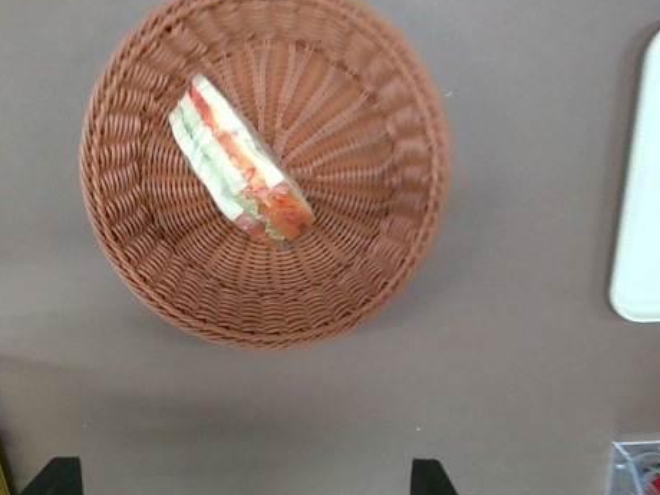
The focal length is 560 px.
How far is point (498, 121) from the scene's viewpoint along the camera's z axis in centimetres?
49.5

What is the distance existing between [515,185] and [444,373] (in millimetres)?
193

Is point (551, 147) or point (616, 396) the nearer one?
point (551, 147)

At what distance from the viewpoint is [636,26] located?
1.580 ft

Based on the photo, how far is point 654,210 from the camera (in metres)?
0.519

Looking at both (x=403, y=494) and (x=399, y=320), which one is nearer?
(x=399, y=320)

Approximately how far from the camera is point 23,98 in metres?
0.470

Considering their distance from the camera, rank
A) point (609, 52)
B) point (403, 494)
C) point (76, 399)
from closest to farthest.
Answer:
point (609, 52) < point (76, 399) < point (403, 494)

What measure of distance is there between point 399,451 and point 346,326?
0.185 metres

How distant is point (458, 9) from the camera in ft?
1.545

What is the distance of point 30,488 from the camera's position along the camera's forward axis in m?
0.120

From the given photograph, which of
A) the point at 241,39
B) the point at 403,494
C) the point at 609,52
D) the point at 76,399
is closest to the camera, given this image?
the point at 241,39

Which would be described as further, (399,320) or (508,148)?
(399,320)

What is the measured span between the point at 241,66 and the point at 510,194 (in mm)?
258

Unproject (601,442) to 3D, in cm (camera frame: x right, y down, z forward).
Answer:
(28.3, 20.4, 58.4)

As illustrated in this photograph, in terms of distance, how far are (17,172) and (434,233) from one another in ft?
1.211

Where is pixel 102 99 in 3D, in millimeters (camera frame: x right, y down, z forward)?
(-174, -112, 422)

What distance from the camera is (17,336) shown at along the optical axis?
20.66 inches

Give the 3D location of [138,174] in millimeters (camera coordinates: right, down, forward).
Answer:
(-166, -63, 478)

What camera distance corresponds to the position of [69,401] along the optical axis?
545 millimetres

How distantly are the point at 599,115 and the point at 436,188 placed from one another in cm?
16.3

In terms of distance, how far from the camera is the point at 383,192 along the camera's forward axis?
0.496m

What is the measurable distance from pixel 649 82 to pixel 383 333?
31.0cm
